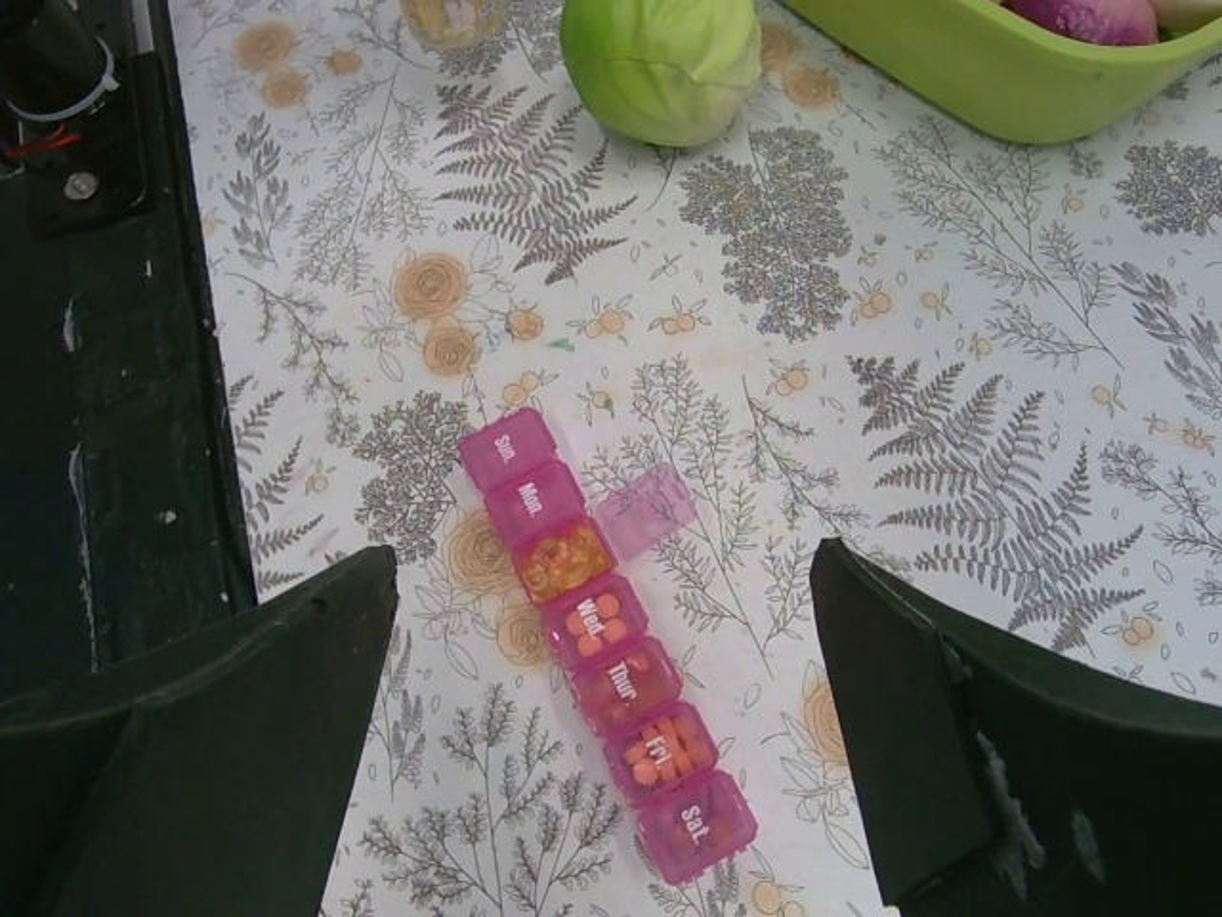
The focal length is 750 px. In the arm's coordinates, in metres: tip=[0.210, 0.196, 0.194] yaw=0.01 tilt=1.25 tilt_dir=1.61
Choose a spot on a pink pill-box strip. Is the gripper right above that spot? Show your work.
Pink pill-box strip: at (694, 816)
Going straight down, the gripper lands at: (634, 663)
Offset right in the picture ≈ 0.022 m
Offset up in the picture ≈ -0.055 m
Picture right, in the arm's axes = (cos(yaw), sin(yaw)) = (cos(0.01), sin(0.01)) = (1.000, 0.010)
Picture up, in the arm's axes = (-sin(yaw), cos(yaw)) = (-0.010, 1.000)
Move = offset right * picture right + offset up * picture up = 0.022 * (1.000, 0.010) + (-0.055) * (-0.010, 1.000) = (0.023, -0.055) m
New position = tip + move = (0.210, 0.196) + (0.023, -0.055) = (0.233, 0.141) m
Distance to move = sqrt(0.023^2 + (-0.055)^2) = 0.060 m
Lined up (within 0.02 m)? 0.060 >= 0.02, so no
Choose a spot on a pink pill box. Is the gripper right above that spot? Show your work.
Pink pill box: at (600, 616)
Going straight down, the gripper lands at: (634, 663)
Offset right in the picture ≈ -0.014 m
Offset up in the picture ≈ 0.019 m
Picture right, in the arm's axes = (cos(yaw), sin(yaw)) = (cos(0.01), sin(0.01)) = (1.000, 0.010)
Picture up, in the arm's axes = (-sin(yaw), cos(yaw)) = (-0.010, 1.000)
Move = offset right * picture right + offset up * picture up = -0.014 * (1.000, 0.010) + 0.019 * (-0.010, 1.000) = (-0.014, 0.019) m
New position = tip + move = (0.210, 0.196) + (-0.014, 0.019) = (0.196, 0.215) m
Distance to move = sqrt((-0.014)^2 + 0.019^2) = 0.024 m
Lined up (within 0.02 m)? 0.024 >= 0.02, so no
